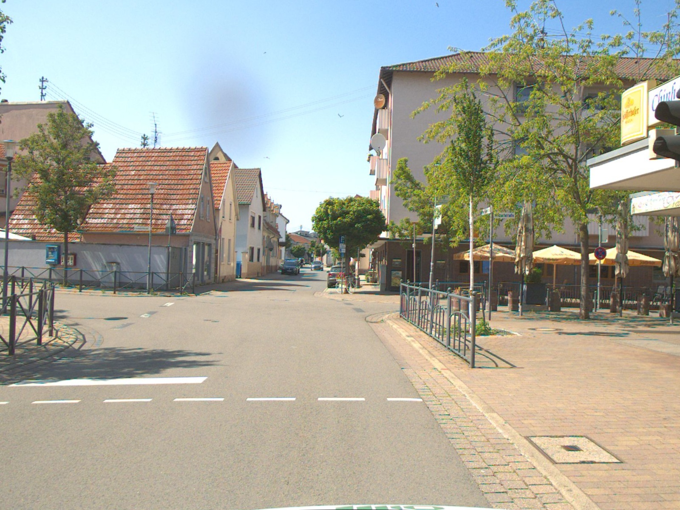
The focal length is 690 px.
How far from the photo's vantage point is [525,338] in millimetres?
13181

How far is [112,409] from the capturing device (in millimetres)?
6965

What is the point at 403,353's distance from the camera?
11.6 metres

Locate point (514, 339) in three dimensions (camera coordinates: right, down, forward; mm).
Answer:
(3314, 1528, 13000)

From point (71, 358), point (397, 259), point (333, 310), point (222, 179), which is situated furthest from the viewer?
point (222, 179)

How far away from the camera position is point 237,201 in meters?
49.3

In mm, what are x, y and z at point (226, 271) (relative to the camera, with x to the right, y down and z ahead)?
(-7739, 1053, 46841)

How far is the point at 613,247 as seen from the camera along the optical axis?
38465 millimetres

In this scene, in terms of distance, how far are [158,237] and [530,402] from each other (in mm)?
32144

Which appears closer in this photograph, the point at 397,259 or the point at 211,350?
the point at 211,350

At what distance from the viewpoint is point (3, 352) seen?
34.9ft

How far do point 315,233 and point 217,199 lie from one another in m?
9.07

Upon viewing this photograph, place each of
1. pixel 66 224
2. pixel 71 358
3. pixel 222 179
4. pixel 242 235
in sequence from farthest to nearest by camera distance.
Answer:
pixel 242 235 → pixel 222 179 → pixel 66 224 → pixel 71 358

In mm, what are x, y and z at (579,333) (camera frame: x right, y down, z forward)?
(4904, 1535, 13985)

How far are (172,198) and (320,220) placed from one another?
832cm

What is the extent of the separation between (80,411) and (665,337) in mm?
11039

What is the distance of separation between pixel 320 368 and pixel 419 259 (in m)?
30.5

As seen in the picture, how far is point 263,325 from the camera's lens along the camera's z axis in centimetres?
1699

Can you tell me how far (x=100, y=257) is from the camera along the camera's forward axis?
33.3m

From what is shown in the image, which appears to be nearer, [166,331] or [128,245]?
[166,331]

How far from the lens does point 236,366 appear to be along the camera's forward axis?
388 inches

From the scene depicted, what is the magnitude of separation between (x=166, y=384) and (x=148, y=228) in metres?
23.1

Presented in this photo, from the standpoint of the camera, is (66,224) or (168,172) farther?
(168,172)
